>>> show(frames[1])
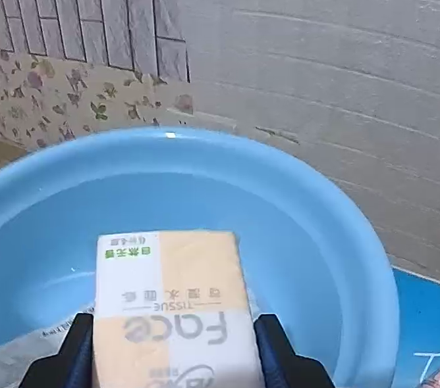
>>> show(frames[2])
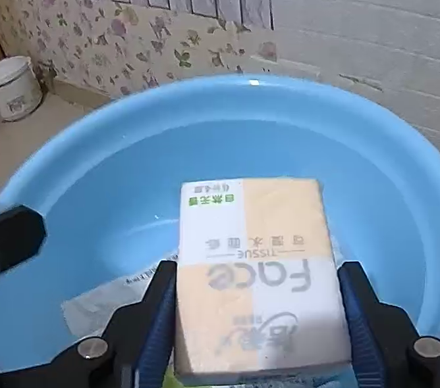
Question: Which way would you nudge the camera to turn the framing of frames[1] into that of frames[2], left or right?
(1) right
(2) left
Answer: 2

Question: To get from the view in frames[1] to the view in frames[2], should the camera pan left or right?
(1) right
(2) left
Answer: 2

